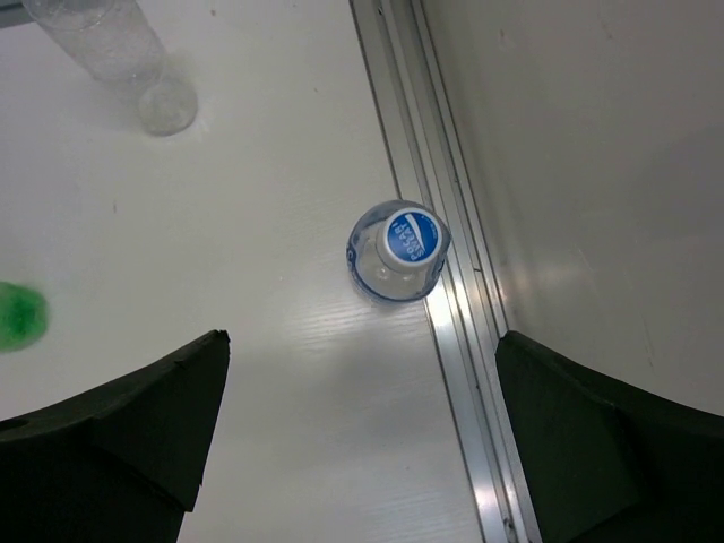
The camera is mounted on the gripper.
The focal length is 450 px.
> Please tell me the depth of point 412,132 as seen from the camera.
17.6 inches.
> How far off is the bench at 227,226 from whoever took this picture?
16.8 inches.
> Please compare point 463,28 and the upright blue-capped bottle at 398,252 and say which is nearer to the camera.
The upright blue-capped bottle at 398,252.
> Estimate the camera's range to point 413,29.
18.4 inches.
